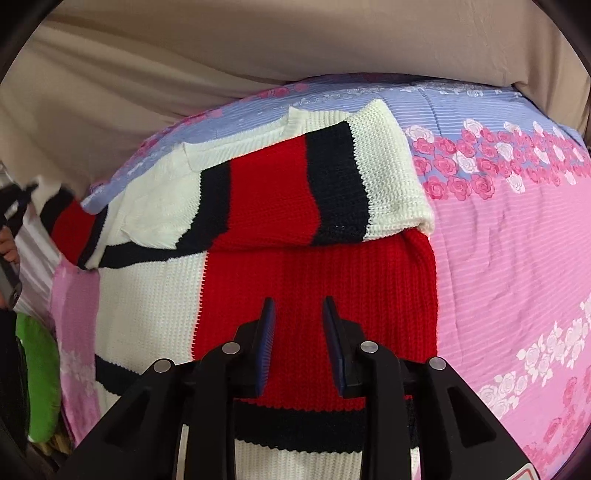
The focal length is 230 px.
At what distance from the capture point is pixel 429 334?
0.141 metres

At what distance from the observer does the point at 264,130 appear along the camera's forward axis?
0.996 feet

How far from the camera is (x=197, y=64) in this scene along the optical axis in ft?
0.982

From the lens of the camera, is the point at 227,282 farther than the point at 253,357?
Yes

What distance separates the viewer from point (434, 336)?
139 mm

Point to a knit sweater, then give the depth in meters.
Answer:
(296, 207), 0.212 meters

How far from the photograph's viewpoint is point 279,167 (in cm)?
23.9

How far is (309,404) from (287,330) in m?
0.064

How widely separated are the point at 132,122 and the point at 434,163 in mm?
614

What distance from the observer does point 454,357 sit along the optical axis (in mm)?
128

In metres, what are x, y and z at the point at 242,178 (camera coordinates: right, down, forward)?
(-0.058, -0.076, 0.250)

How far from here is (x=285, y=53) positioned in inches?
10.93

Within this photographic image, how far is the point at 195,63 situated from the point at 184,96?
89 millimetres

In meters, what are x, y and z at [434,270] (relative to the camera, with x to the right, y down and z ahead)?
(0.116, 0.021, 0.161)

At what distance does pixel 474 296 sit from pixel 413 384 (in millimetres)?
130

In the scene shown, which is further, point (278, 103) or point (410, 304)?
point (278, 103)

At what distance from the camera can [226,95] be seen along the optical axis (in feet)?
1.247

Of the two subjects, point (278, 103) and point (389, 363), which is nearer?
point (389, 363)

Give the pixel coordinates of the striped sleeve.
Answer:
(70, 225)
